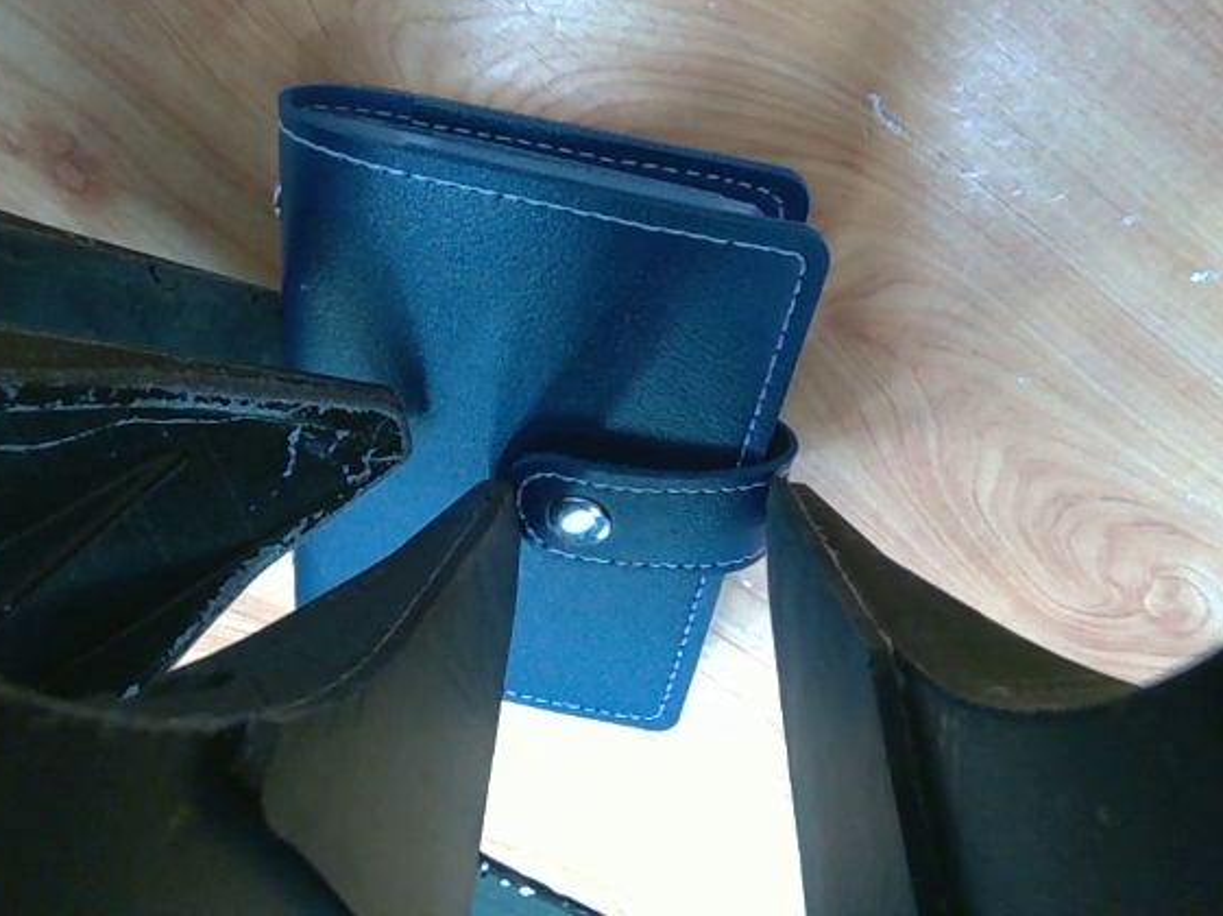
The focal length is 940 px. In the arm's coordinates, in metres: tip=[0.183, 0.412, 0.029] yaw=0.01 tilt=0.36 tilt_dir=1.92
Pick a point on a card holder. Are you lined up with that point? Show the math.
Card holder: at (556, 273)
Where the gripper would land: (602, 500)
Error right in the picture ≈ -0.005 m
Error up in the picture ≈ 0.040 m
Picture right, in the arm's axes = (cos(yaw), sin(yaw)) = (cos(0.01), sin(0.01)) = (1.000, 0.010)
Picture up, in the arm's axes = (-sin(yaw), cos(yaw)) = (-0.010, 1.000)
Move = error right * picture right + error up * picture up = -0.005 * (1.000, 0.010) + 0.040 * (-0.010, 1.000) = (-0.005, 0.040) m
New position = tip + move = (0.183, 0.412) + (-0.005, 0.040) = (0.178, 0.452) m
Length of the move = sqrt((-0.005)^2 + 0.040^2) = 0.040 m
Lined up (within 0.02 m)? 0.040 >= 0.02, so no
